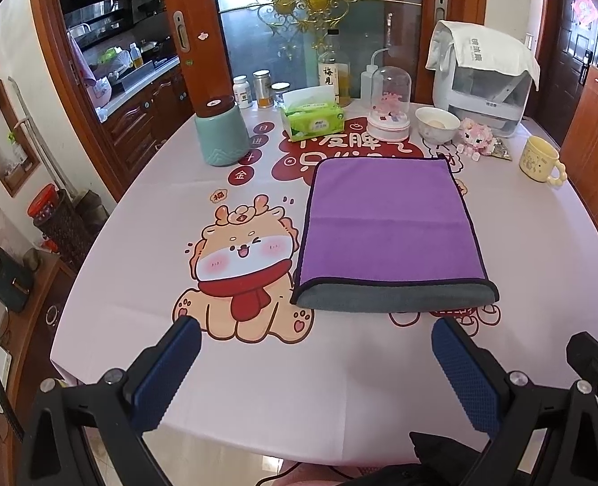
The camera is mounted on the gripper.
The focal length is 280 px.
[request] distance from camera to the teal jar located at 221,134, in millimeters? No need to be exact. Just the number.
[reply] 517
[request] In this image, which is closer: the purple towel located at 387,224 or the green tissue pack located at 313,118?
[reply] purple towel
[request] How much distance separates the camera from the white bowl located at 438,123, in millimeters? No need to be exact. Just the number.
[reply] 554
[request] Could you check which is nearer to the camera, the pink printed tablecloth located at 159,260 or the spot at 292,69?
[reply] pink printed tablecloth located at 159,260
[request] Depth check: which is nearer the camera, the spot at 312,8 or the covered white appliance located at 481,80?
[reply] covered white appliance located at 481,80
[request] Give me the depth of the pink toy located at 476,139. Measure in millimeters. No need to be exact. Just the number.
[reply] 493
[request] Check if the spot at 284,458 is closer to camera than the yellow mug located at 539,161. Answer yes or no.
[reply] yes
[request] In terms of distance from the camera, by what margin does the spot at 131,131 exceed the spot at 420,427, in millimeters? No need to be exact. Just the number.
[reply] 1076
